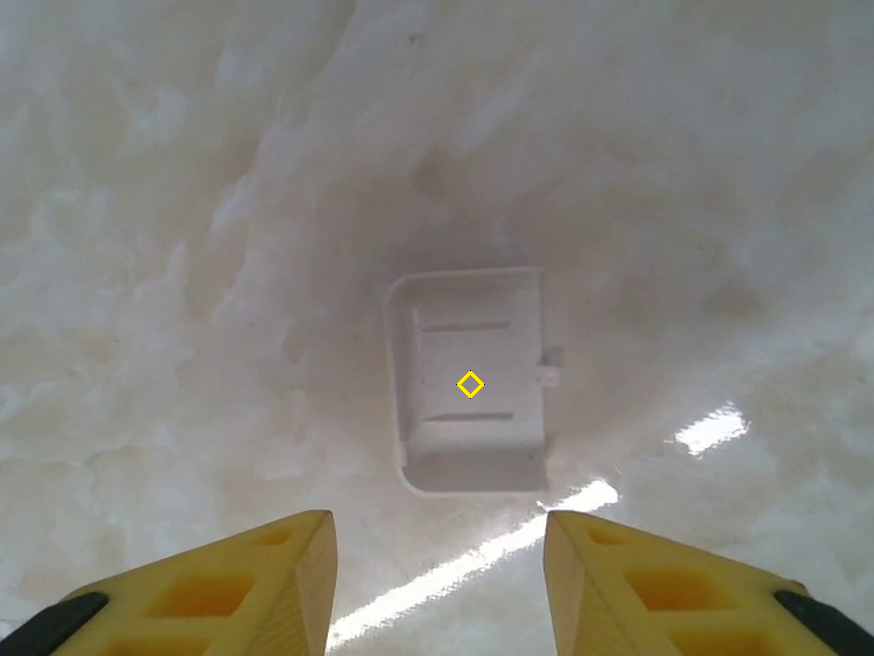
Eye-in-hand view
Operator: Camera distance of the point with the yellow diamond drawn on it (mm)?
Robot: Approximately 137 mm.
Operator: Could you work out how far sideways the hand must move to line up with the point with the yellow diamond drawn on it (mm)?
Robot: My estimate is 8 mm to the right.
